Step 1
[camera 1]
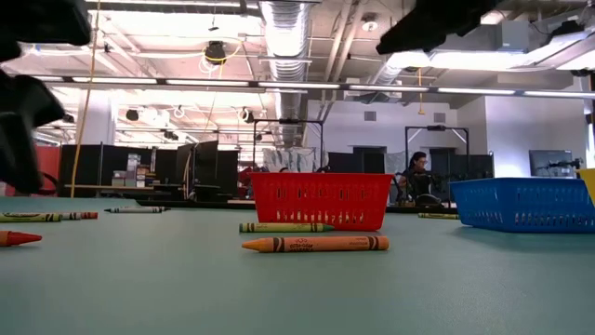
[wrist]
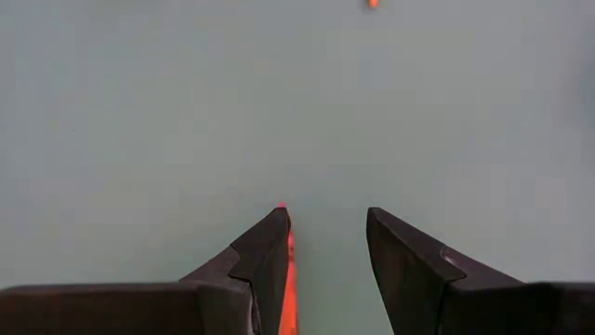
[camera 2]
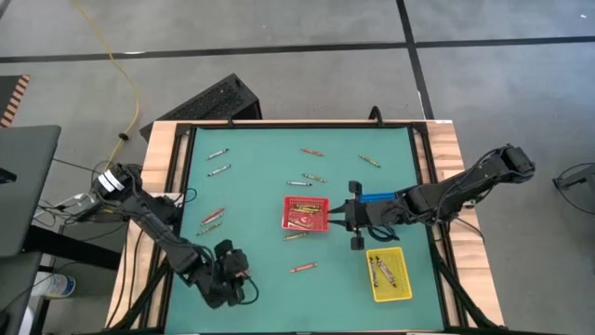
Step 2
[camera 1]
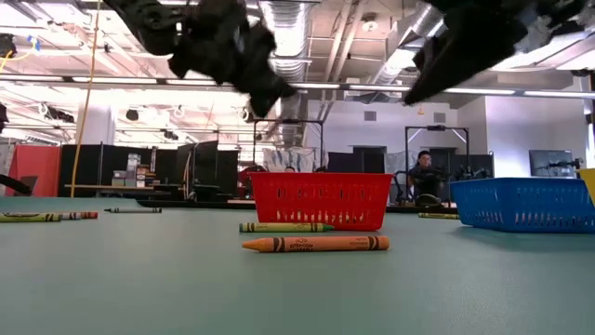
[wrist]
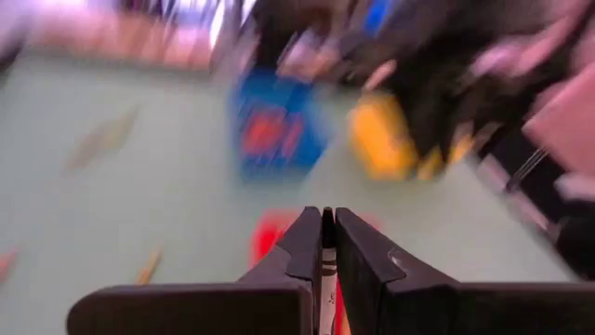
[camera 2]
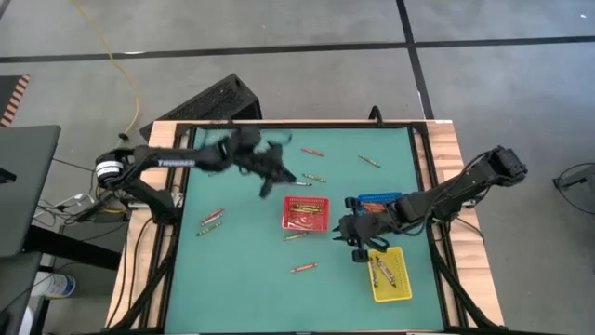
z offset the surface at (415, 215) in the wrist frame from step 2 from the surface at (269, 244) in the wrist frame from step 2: 17.2 cm
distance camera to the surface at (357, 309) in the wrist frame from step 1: 15.5 cm
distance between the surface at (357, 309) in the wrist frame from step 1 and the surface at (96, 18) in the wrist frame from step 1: 21.3 cm
